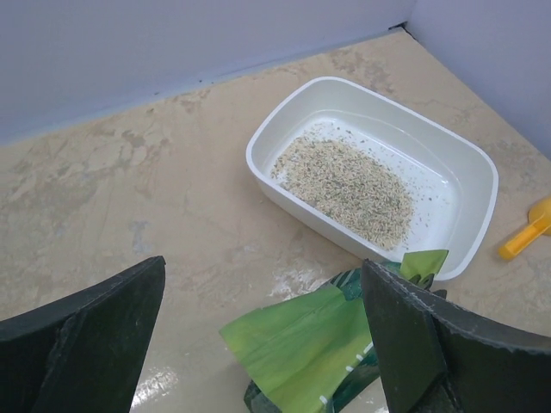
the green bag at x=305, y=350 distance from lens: 0.279 m
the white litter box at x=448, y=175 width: 0.362 m
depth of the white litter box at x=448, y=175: 0.589 m
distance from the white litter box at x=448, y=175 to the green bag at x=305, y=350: 0.452 m
